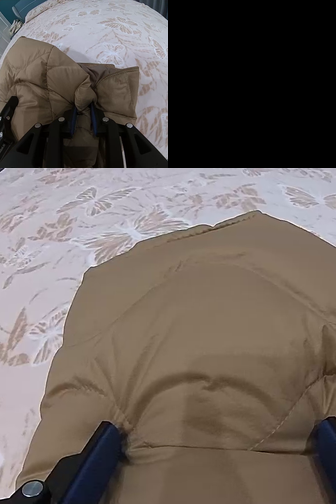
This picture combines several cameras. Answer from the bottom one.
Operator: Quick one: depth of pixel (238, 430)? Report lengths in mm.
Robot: roughly 101 millimetres
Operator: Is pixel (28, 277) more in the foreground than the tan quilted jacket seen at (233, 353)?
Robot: no
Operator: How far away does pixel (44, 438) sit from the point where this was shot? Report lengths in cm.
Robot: roughly 12.1 centimetres
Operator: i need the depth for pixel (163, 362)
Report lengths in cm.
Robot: roughly 11.5 centimetres
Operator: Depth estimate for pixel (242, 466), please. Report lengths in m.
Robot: roughly 0.094 metres
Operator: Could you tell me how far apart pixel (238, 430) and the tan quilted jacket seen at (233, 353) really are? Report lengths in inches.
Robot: roughly 1.1 inches
